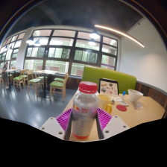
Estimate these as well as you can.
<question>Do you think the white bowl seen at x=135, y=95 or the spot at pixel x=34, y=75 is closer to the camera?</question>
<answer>It's the white bowl seen at x=135, y=95.</answer>
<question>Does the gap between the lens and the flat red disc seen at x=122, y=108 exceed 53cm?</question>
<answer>No.</answer>
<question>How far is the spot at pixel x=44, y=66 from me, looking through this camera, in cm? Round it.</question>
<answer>Maybe 263cm.</answer>
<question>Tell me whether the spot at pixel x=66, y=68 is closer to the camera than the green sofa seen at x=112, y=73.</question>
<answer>No.</answer>
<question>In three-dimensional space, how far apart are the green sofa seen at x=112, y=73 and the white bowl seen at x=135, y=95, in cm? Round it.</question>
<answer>I'd say 88cm.</answer>
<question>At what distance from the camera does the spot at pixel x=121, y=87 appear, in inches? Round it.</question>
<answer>Somewhere near 51in.</answer>
